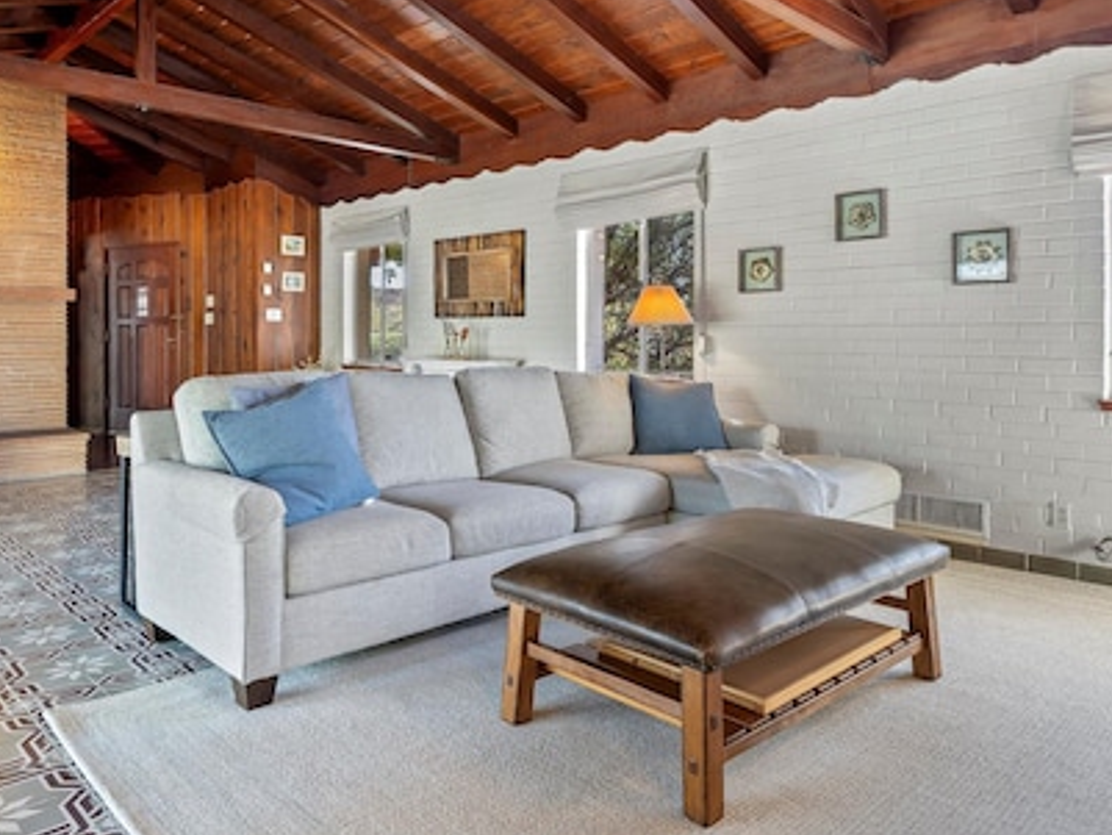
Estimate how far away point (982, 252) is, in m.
4.07
